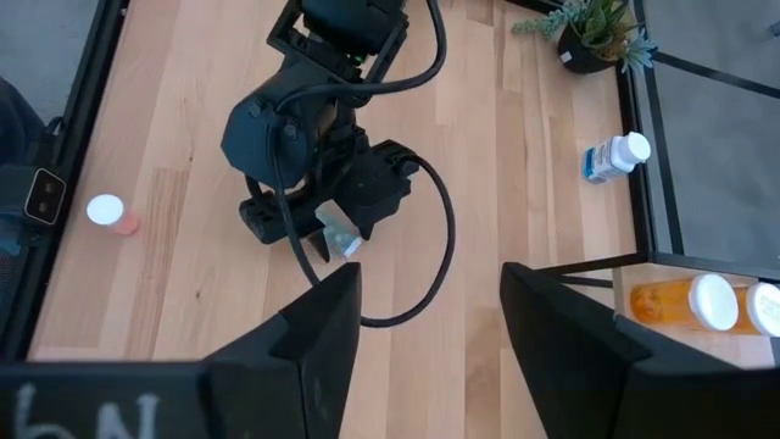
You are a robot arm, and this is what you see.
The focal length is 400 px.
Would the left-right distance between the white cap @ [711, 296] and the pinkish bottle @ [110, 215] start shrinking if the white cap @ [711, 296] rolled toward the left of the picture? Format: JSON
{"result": "yes"}
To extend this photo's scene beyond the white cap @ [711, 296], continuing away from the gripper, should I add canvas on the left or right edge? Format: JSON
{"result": "right"}
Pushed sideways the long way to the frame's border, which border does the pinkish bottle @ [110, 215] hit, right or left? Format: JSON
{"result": "right"}
